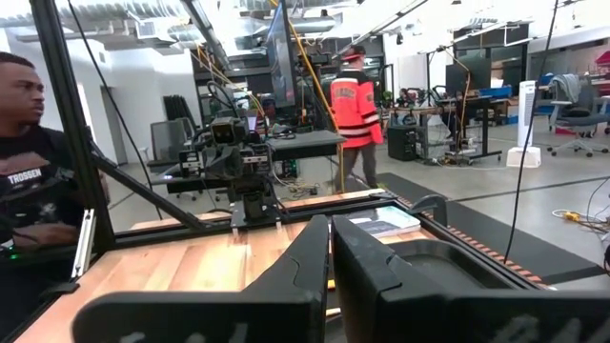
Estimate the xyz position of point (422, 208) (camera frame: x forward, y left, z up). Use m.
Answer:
(0.719, -0.281, -0.082)

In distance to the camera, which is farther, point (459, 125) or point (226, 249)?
point (459, 125)

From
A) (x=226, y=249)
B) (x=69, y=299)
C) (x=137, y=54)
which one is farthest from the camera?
(x=137, y=54)

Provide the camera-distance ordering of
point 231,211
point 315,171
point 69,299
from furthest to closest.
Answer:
point 315,171
point 231,211
point 69,299

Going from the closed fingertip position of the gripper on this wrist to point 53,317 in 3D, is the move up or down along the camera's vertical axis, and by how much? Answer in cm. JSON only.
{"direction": "down", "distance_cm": 21.3}

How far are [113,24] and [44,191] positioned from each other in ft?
15.384

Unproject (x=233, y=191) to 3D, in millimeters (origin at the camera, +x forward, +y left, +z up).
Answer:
(770, 173, -47)

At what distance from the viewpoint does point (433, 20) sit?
15.605 ft

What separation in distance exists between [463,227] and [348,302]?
103.63 inches

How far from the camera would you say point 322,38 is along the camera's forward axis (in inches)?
194.09

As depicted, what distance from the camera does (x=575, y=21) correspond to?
4486mm

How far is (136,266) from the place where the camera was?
633 mm

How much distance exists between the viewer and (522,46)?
464.2cm

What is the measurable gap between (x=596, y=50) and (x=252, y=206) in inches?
231.13

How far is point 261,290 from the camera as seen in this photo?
0.058m

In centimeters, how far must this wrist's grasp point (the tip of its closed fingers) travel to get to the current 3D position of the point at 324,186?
332.9

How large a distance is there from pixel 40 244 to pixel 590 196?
3.717 metres

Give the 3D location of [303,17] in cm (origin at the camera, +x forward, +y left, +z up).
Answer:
(470.8, -1.6, 238.4)

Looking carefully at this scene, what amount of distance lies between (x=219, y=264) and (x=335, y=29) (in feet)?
16.248

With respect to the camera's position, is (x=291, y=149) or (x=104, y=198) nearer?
(x=104, y=198)

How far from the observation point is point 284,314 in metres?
0.035

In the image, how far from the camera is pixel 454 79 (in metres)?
4.072

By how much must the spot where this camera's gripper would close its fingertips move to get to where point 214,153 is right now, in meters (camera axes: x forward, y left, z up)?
(0.479, 0.177, 0.055)

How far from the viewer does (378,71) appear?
16.645 feet

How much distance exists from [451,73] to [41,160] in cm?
443.6

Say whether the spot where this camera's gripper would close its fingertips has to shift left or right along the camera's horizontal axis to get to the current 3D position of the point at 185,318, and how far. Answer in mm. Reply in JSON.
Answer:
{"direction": "left", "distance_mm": 24}

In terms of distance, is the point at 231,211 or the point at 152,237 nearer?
the point at 152,237
